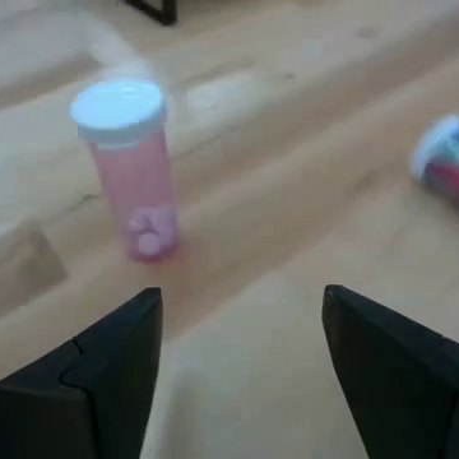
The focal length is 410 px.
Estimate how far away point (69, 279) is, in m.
0.153
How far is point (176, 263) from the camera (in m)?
0.155
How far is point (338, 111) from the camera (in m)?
0.212
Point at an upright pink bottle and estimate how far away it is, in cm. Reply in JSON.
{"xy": [126, 167], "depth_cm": 11.9}
